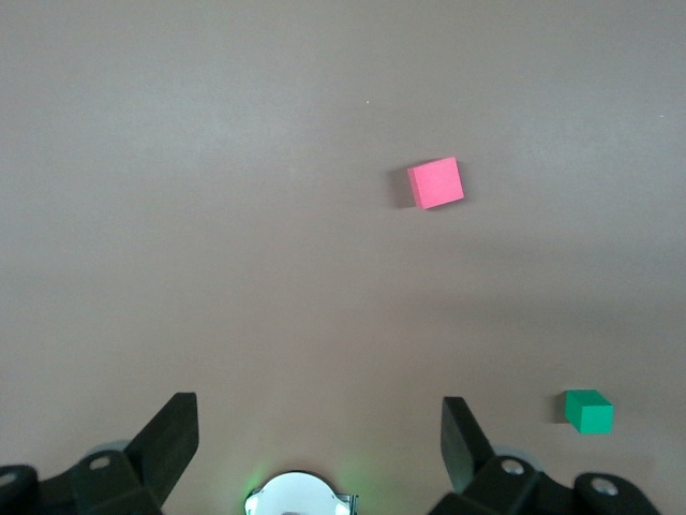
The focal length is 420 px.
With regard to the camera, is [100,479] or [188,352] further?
[188,352]

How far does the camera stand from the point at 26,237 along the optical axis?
0.66 m

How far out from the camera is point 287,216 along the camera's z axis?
0.65 metres

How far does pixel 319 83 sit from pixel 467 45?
219 mm

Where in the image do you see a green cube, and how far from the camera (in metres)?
[588, 410], 0.651 metres

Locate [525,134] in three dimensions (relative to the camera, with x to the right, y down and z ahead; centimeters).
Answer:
(26.8, -19.0, 61.6)

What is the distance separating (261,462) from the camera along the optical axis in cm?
74.0

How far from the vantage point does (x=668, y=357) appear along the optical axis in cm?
68.4

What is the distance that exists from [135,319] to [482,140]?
2.049ft

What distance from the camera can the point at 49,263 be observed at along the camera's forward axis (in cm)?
67.1

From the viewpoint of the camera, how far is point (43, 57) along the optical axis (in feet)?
1.99

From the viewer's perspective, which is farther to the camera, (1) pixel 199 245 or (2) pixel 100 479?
(1) pixel 199 245

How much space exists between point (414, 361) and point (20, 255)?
2.186 feet

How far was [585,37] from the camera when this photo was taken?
1.921 feet

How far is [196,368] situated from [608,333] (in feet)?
2.26

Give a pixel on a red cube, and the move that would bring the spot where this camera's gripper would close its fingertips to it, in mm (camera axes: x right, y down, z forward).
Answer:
(436, 182), offset (136, -172, 412)

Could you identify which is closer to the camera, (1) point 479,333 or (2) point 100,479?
(2) point 100,479

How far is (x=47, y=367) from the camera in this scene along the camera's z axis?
0.71 m

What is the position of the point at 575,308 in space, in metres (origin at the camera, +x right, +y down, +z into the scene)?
(0.371, 0.075, 0.670)
